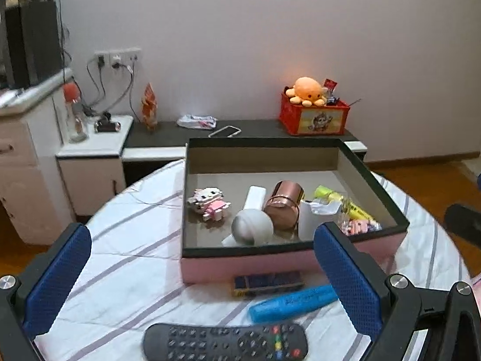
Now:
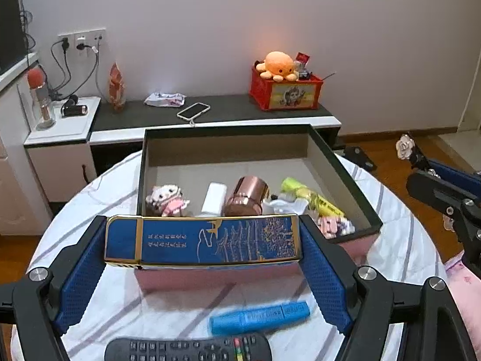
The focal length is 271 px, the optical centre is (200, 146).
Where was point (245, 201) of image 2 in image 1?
[284, 201]
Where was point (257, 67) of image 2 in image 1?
[287, 92]
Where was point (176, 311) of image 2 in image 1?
[215, 301]
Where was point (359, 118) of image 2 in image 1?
[384, 145]
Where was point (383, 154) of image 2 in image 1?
[408, 180]
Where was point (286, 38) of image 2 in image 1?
[314, 65]
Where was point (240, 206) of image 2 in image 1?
[278, 206]
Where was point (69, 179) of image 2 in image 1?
[98, 194]
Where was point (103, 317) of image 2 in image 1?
[142, 305]
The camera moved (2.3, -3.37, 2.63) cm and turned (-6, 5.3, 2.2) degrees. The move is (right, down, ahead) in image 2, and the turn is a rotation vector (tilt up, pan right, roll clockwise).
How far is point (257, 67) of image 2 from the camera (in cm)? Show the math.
In image 1: (287, 92)
Lens distortion: too large to triangulate
Depth ≈ 125.4 cm
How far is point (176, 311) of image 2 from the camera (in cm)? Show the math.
In image 1: (215, 301)
Lens distortion: too large to triangulate
Depth ≈ 23.7 cm
